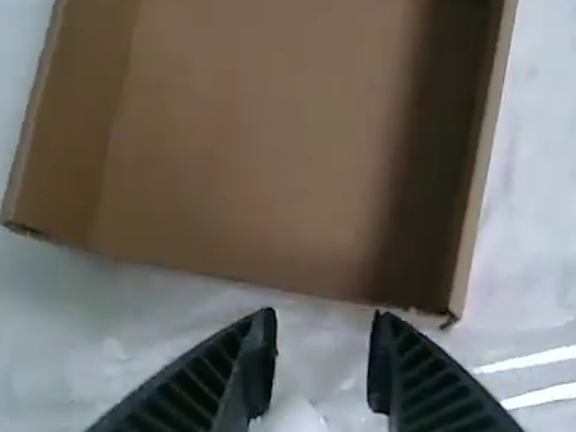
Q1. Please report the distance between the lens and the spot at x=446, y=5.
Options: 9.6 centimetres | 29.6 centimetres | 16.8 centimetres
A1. 29.6 centimetres

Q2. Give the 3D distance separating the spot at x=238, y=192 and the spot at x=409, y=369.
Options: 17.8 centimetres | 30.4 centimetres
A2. 17.8 centimetres

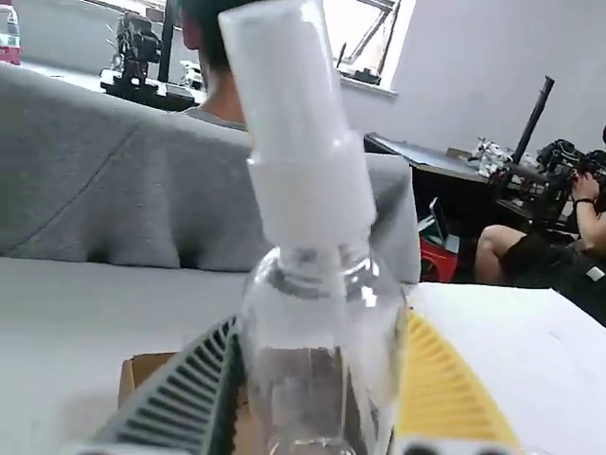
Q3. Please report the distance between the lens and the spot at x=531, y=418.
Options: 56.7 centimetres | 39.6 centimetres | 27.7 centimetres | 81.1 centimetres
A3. 39.6 centimetres

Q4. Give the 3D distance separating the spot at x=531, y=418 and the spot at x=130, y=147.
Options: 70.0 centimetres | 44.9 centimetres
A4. 44.9 centimetres

